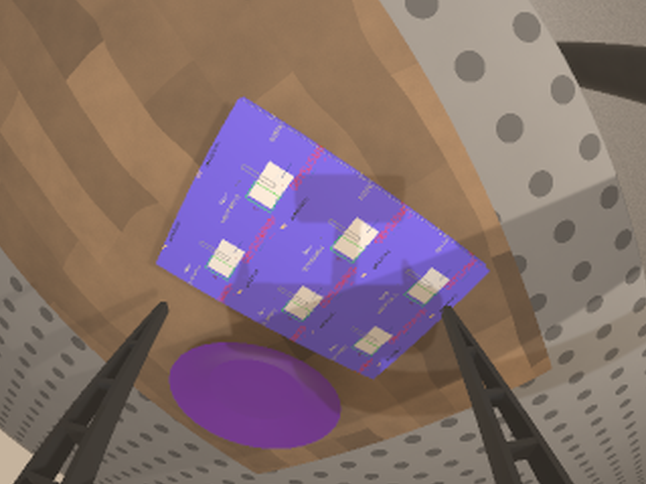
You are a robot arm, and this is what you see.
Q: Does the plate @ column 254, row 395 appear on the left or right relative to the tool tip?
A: left
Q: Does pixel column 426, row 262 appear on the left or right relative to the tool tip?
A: right
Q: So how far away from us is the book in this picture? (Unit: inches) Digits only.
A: 9.7
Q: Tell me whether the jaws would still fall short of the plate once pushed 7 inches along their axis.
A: Nope
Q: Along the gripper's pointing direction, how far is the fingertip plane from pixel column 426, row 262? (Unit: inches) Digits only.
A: 4.6
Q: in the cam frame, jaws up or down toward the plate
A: down
